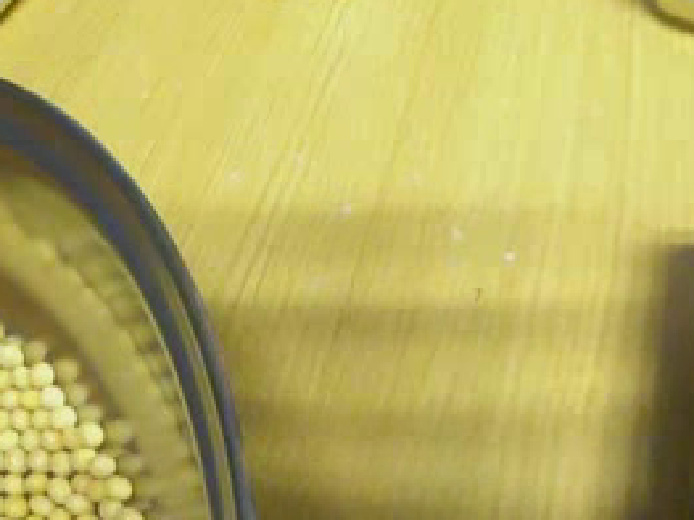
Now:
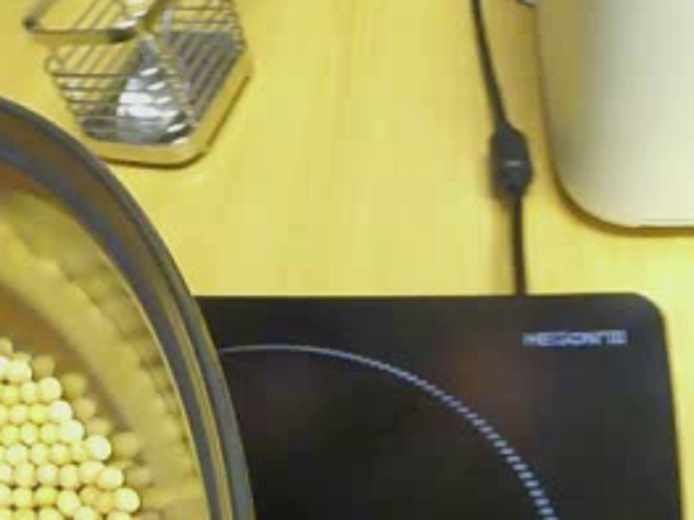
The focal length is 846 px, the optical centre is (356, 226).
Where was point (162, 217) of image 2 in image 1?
out of view
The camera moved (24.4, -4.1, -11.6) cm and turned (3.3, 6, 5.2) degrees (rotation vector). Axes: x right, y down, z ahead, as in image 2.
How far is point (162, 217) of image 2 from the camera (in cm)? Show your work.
Match in image 1: out of view, so can't triangulate
Estimated depth ≈ 42.5 cm
